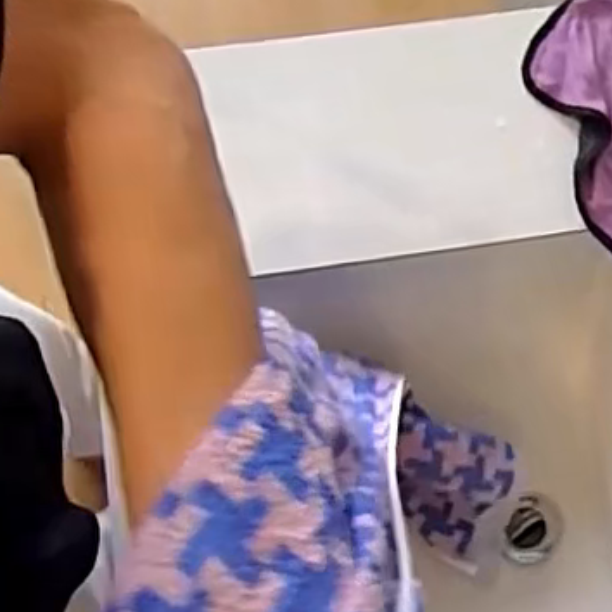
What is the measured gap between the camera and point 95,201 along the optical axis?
0.36m

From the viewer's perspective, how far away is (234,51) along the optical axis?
72.7cm

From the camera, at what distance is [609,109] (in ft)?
2.27

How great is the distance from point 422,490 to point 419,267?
0.591 feet

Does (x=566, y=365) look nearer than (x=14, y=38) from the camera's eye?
No

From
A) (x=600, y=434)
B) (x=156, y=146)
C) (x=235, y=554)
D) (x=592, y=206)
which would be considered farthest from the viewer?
(x=600, y=434)

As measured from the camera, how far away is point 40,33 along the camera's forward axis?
359 mm

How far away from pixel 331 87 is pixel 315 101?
0.02 metres

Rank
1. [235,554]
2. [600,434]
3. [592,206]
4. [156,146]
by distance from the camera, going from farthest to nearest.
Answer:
[600,434]
[592,206]
[156,146]
[235,554]

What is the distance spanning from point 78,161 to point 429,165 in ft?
1.35

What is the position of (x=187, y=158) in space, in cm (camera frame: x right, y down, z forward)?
(-4.4, -5.7, 37.7)

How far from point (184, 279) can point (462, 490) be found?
1.537 feet

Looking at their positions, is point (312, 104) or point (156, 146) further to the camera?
point (312, 104)

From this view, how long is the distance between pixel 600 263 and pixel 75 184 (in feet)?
1.51

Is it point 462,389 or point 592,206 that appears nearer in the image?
point 592,206

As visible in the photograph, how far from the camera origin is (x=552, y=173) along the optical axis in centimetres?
71.4

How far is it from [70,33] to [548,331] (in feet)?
1.58

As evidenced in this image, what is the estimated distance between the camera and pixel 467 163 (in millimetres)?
726

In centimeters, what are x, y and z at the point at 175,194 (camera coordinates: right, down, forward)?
(-4.7, -4.2, 36.6)

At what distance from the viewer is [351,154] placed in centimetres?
73.2

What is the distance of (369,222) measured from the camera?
0.73 metres

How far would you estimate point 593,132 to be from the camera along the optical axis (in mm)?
692

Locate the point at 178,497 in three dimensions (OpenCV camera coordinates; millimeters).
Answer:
(-42, 65, 342)
